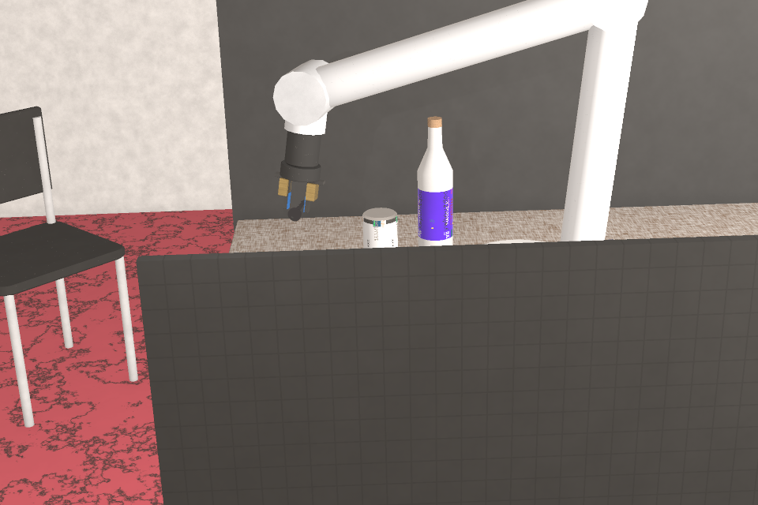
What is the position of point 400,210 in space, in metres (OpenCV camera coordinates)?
(0.052, -0.102, 2.610)

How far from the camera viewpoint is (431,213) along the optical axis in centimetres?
230.8

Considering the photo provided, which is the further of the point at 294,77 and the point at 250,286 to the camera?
the point at 294,77

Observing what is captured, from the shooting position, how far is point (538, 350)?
150.5 cm

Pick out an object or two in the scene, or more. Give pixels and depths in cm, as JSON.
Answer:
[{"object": "can", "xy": [380, 228], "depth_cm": 226.8}]

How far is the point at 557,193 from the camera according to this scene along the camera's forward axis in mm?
2607

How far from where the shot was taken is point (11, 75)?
15.870ft

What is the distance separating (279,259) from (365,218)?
84.5 centimetres

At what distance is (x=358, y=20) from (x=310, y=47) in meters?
0.12

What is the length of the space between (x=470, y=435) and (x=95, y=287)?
298.0 cm

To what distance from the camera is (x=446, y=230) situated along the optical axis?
232.9 centimetres

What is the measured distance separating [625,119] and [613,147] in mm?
786

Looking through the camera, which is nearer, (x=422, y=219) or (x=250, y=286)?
(x=250, y=286)

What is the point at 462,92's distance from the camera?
8.234ft

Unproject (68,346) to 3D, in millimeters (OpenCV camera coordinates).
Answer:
(-1079, 328, 3750)

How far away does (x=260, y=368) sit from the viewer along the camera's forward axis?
1501 mm

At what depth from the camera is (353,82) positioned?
1.87 metres

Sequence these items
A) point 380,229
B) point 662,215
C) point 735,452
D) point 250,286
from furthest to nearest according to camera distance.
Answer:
point 662,215
point 380,229
point 735,452
point 250,286
